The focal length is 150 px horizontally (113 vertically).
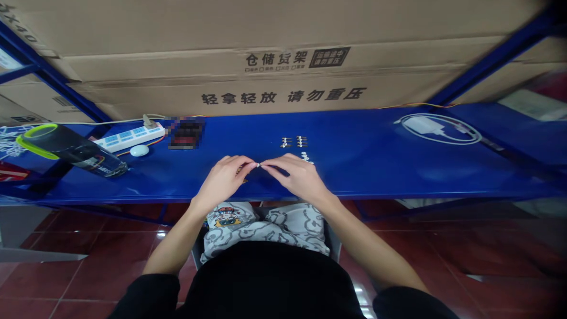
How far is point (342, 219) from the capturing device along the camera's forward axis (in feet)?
0.991

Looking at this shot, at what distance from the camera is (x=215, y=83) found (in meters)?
0.390

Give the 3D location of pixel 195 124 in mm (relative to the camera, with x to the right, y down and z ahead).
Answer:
(-307, -166, 478)

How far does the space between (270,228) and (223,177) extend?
33.4 cm

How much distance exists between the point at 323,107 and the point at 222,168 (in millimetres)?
474

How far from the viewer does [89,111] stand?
34.7 centimetres

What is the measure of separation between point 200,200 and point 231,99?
41.1 centimetres

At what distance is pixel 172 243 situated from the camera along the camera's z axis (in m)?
0.221

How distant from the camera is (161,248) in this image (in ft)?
0.717

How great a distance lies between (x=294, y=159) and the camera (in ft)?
0.976

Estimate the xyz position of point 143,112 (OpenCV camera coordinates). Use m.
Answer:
(-0.472, -0.220, 0.413)

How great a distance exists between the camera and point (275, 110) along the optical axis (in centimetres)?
54.3

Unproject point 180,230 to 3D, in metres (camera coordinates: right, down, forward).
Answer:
(-0.180, 0.169, 0.224)

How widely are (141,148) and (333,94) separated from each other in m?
0.615

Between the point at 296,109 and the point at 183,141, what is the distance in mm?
406

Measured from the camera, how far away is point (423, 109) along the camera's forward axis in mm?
682

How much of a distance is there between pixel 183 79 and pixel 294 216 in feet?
2.068

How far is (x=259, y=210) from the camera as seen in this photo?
62.4cm
